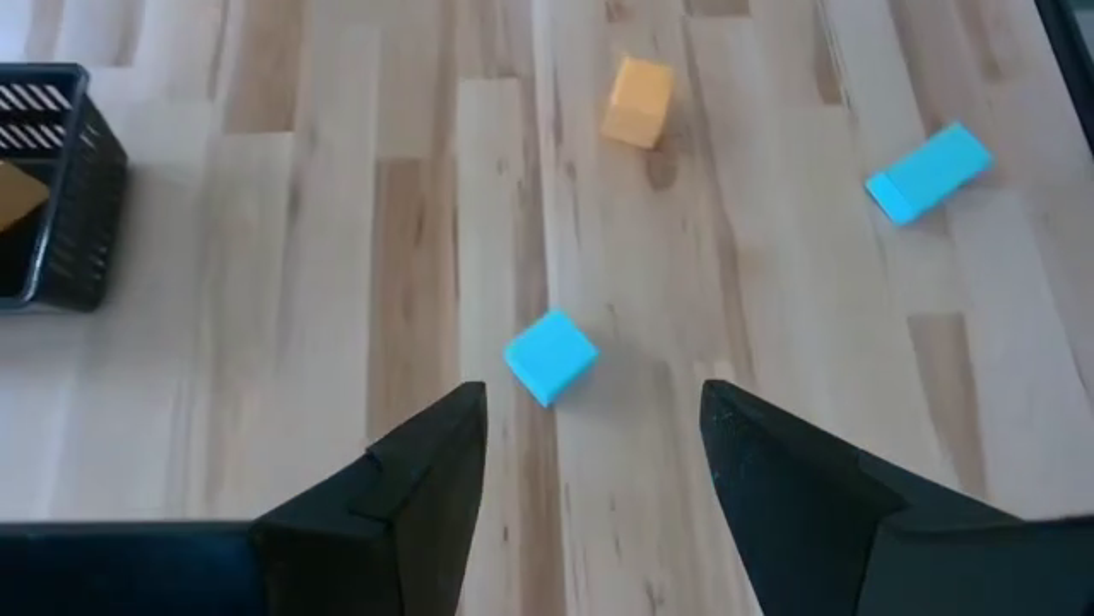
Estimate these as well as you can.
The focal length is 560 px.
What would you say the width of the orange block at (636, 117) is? ~0.028 meters
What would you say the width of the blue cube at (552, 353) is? ~0.033 meters
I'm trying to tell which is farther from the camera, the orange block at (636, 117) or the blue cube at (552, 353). The orange block
